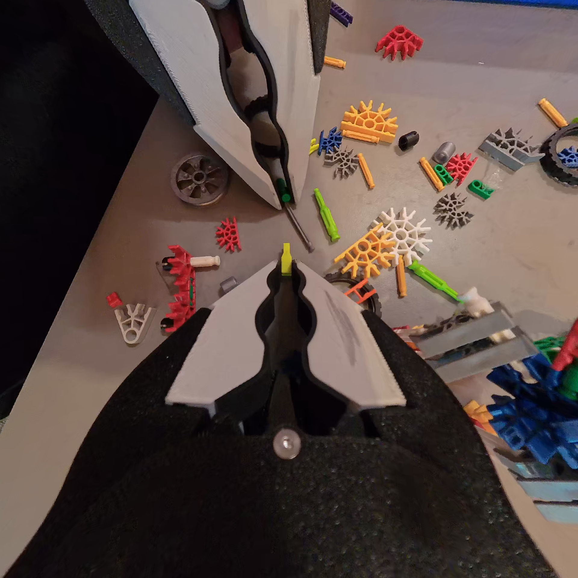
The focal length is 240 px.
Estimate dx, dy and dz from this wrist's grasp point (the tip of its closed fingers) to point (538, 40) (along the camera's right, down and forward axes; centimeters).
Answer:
(18.2, -16.7, 2.5)

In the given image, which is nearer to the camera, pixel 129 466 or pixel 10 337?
pixel 129 466

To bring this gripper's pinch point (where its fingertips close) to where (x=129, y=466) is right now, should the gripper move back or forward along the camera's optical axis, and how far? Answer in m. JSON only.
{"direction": "back", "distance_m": 0.101}

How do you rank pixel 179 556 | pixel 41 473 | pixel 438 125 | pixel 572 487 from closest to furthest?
pixel 179 556
pixel 572 487
pixel 41 473
pixel 438 125

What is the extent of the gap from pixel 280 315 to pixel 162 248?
0.090m

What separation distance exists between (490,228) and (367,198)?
0.080 metres

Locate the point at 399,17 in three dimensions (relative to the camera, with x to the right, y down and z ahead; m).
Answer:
(0.085, -0.208, 0.186)

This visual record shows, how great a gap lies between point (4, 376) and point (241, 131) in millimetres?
206

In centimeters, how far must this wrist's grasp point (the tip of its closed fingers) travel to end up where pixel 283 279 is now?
1.0

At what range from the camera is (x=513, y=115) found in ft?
0.552

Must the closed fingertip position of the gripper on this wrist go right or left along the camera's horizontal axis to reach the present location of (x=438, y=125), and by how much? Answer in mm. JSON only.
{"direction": "right", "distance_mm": 104}

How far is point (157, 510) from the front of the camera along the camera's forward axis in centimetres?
4.2

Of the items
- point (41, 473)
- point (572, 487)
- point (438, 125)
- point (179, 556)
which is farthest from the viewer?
point (438, 125)

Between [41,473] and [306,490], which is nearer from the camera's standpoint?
[306,490]

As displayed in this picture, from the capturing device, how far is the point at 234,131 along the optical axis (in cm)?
11.9

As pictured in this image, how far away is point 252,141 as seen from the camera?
0.419 feet

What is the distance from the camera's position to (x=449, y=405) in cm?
6.3

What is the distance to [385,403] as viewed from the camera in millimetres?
64

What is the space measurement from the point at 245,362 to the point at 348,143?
0.167 metres

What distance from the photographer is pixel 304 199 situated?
163 mm

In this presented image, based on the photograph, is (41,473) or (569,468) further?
(41,473)

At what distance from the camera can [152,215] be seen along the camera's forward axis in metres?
0.165

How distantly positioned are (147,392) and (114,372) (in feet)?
0.355

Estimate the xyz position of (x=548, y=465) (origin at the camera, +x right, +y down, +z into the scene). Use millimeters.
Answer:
(85, 58, 80)

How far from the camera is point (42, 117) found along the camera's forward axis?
0.431 ft

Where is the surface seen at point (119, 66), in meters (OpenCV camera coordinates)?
(-0.116, -0.153, 0.166)

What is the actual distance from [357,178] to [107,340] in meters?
0.192
